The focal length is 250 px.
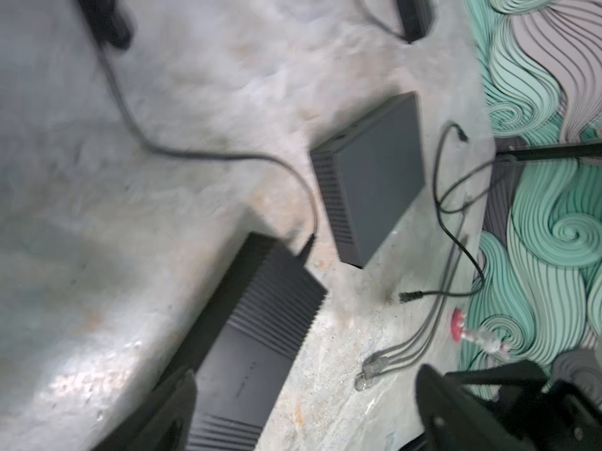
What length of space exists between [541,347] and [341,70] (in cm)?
80.4

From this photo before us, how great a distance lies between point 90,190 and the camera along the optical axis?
0.353 feet

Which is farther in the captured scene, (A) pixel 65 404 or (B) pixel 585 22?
(B) pixel 585 22

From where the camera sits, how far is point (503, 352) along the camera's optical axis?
538 millimetres

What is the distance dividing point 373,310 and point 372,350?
0.049 m

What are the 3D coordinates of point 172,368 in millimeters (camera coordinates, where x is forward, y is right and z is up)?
(131, -67, -70)

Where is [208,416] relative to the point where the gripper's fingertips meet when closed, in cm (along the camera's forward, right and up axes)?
(3.2, -4.7, -3.6)

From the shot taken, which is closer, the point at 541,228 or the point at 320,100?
the point at 320,100

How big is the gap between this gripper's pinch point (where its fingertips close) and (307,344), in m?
0.129

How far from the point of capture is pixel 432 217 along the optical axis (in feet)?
1.354

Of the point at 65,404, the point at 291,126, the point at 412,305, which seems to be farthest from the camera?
the point at 412,305

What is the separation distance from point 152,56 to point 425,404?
176 millimetres

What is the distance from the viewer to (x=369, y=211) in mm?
222

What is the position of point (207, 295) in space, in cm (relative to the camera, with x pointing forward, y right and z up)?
(14.8, -5.5, -3.9)

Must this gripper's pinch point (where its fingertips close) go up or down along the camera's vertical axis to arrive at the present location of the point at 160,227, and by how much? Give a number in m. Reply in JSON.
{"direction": "up", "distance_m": 0.052}

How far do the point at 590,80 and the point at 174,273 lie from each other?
2.750 feet

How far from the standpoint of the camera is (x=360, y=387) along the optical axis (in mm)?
282

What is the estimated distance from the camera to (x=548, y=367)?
1.962 ft

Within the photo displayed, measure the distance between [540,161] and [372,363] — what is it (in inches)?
32.46

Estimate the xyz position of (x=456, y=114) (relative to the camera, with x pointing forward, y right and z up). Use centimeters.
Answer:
(46.1, 28.4, 18.8)

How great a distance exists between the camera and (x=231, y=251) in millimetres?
157

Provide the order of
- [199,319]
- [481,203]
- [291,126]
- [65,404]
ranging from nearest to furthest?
[65,404] → [199,319] → [291,126] → [481,203]

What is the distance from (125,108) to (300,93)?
4.47 inches

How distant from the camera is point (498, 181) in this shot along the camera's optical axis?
0.782m

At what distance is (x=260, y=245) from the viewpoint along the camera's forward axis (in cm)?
15.2

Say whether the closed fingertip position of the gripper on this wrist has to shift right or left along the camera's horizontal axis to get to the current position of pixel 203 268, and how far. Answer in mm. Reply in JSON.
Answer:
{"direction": "left", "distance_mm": 56}

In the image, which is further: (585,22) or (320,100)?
(585,22)
